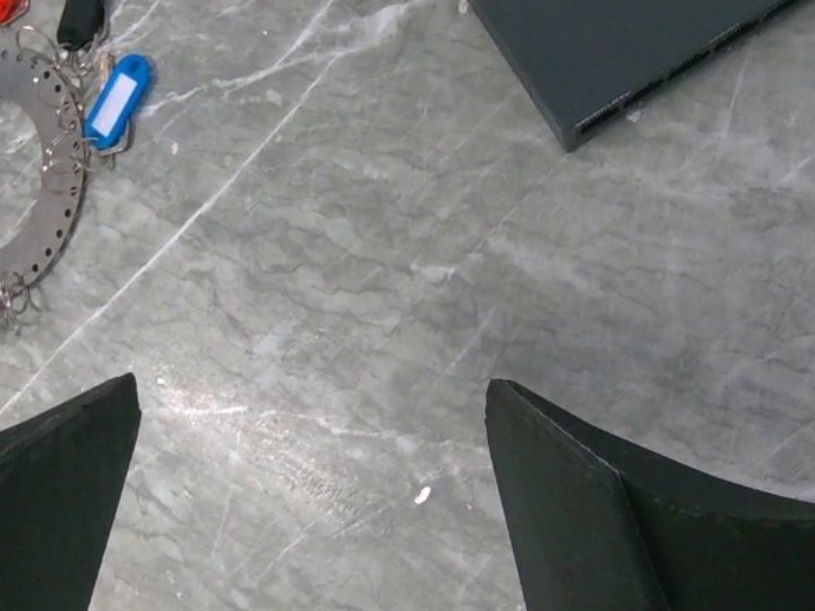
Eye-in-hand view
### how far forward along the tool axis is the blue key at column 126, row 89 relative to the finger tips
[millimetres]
about 185 millimetres

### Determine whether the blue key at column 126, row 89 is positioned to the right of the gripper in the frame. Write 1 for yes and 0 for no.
0

